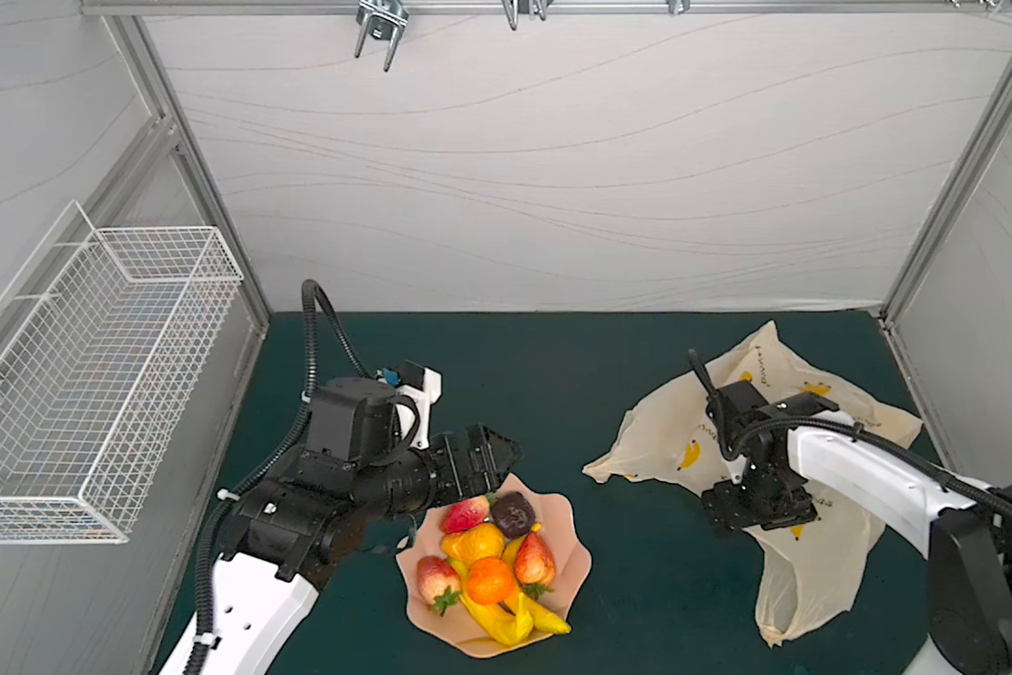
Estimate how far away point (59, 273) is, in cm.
72.2
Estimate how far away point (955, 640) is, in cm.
50.2
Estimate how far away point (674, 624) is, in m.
0.885
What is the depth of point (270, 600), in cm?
45.2
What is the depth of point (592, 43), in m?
0.896
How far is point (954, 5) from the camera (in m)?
0.799
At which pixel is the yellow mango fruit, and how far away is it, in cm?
(484, 542), 87.9 cm
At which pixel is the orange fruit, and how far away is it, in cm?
(489, 581), 83.0 cm
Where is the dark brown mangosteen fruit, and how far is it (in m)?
(514, 515), 0.896 m
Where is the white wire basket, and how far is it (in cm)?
(57, 421), 69.7 cm
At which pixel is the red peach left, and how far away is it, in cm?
(438, 582), 83.9 cm
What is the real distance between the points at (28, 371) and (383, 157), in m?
0.567
